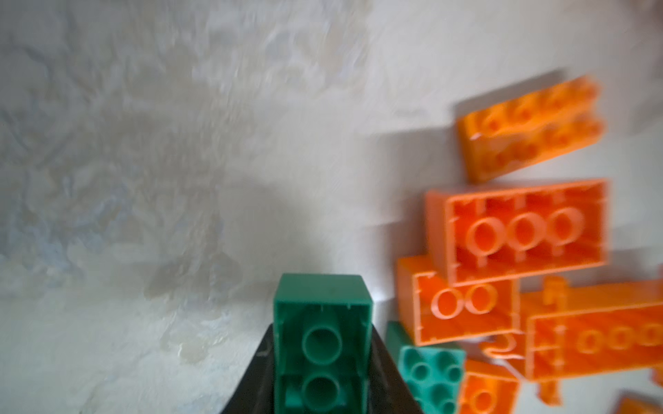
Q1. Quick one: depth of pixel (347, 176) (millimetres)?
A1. The camera is 118 mm from pixel (347, 176).

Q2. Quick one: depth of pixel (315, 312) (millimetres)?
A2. The camera is 77 mm from pixel (315, 312).

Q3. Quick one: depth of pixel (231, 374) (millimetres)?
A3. The camera is 123 mm from pixel (231, 374).

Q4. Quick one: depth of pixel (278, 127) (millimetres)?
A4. The camera is 114 mm from pixel (278, 127).

